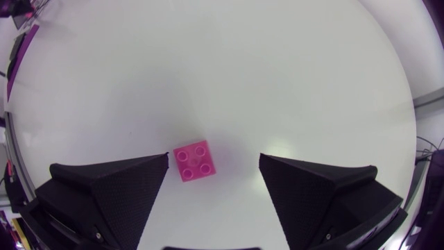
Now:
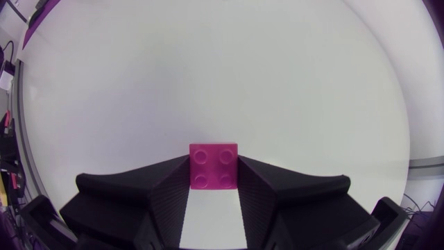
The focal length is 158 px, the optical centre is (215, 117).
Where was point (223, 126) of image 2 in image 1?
[181, 108]
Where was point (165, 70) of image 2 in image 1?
[119, 74]
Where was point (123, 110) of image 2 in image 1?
[93, 123]
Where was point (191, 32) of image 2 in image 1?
[137, 33]
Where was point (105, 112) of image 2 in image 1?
[80, 129]
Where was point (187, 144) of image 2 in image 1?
[151, 136]
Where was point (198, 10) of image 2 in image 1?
[140, 11]
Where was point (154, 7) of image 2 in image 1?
[103, 23]
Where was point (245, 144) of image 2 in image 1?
[208, 121]
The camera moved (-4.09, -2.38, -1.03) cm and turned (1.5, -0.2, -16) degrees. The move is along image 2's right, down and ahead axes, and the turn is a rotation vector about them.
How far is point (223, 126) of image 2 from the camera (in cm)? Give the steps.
Same point in image 1: (181, 108)
Lens distortion: small
Corrected for the turn = (181, 108) rotated by (-1.5, 0.2, 16) degrees = (185, 103)
Shift in x = 185 - 223 = -38 px
Pixels from centre = 185 - 215 = -30 px
Depth = (focal length * move right - pixels from centre * move ahead) / shift = (158 * (-4.09) - (-30) * (-1.03)) / (-38) = (-646.22 - 30.9) / (-38) = -677.12 / (-38) = 17.8 cm
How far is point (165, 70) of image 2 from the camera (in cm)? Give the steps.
Same point in image 1: (119, 74)
Lens distortion: too large to triangulate
Estimated depth ≈ 18.2 cm
